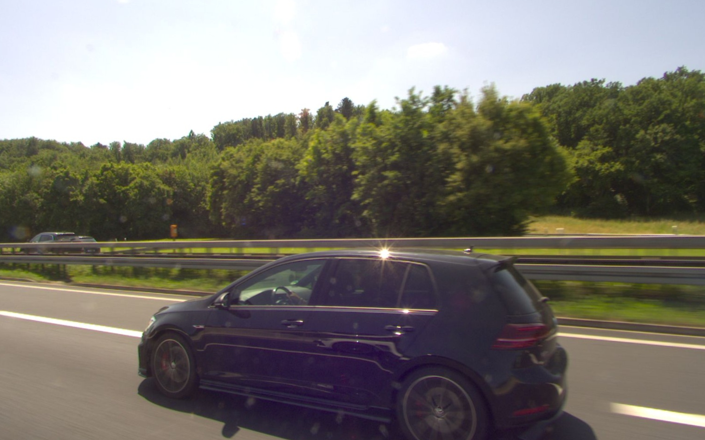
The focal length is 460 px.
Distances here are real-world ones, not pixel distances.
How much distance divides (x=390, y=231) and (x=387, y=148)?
7095mm

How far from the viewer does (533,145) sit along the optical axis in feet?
105

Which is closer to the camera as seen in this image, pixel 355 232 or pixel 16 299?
pixel 16 299

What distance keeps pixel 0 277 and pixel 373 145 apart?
87.9ft

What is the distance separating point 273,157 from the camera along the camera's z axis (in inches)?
2004

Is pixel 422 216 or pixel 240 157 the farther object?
pixel 240 157

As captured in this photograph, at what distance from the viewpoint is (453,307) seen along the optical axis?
13.3 feet

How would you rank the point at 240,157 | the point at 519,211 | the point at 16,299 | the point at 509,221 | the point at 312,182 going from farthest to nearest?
the point at 240,157 → the point at 312,182 → the point at 509,221 → the point at 519,211 → the point at 16,299

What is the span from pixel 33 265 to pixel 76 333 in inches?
674

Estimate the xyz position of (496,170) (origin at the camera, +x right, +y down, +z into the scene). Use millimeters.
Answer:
(9582, -3203, 31449)

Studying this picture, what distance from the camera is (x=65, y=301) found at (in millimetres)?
11485

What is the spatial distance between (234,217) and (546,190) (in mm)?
41206

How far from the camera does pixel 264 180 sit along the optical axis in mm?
49289

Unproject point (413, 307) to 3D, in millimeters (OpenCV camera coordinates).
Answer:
(441, 613, 3337)

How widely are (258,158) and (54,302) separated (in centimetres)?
4226

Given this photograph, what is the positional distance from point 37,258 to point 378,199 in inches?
1042

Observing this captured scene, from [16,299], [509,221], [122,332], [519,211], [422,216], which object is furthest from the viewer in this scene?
[422,216]

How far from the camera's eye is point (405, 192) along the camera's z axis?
35641 millimetres

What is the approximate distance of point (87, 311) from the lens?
9807 millimetres

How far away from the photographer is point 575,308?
2.94 m

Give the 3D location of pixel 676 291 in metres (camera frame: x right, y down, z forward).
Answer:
(6.23, 1.34, 9.26)

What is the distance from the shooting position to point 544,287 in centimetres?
301

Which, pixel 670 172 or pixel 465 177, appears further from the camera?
pixel 670 172
